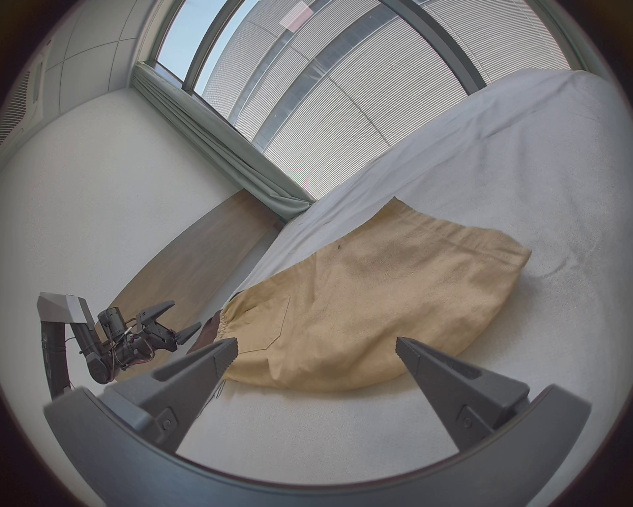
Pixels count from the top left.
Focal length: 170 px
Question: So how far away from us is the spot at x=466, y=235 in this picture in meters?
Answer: About 0.124 m

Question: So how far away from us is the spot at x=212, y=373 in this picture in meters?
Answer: About 0.060 m

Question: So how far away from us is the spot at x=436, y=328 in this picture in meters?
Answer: About 0.093 m

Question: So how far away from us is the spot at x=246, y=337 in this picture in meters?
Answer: About 0.290 m

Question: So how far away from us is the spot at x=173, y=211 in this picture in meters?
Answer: About 0.889 m

